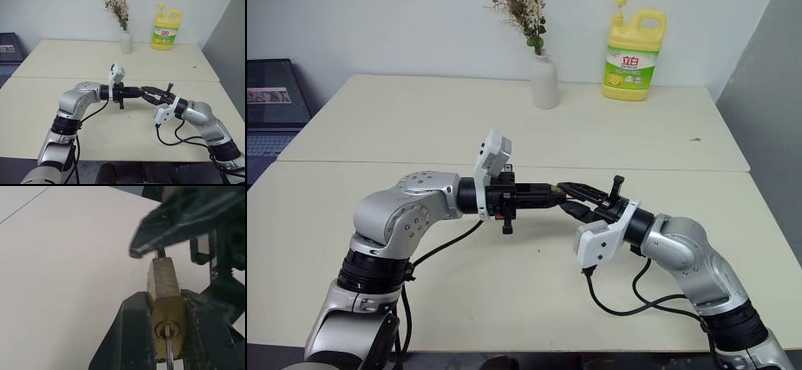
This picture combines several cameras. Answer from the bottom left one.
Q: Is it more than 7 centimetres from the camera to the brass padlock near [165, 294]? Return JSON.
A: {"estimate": true}
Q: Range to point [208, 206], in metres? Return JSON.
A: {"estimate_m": 0.113}
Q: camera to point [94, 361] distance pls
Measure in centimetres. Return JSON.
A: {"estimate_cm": 6.9}
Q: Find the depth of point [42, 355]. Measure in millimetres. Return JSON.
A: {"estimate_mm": 239}
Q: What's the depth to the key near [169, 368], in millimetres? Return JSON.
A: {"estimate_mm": 89}
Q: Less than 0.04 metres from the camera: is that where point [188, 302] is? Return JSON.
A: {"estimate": false}
